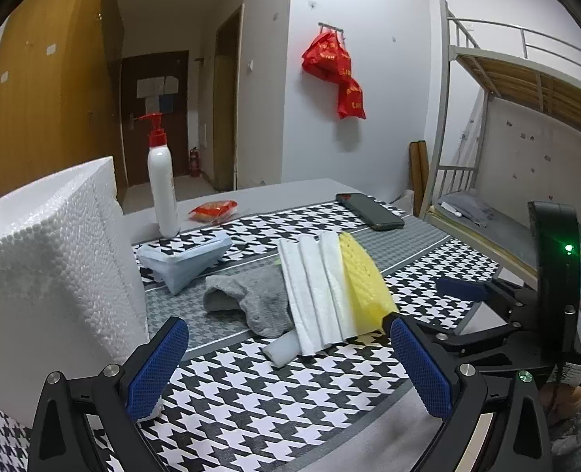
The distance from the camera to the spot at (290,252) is 24.5 centimetres.
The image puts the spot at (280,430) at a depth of 13.3 centimetres.
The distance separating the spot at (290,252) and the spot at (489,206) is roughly 192.3 centimetres.
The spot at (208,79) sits 248.6 centimetres from the camera.
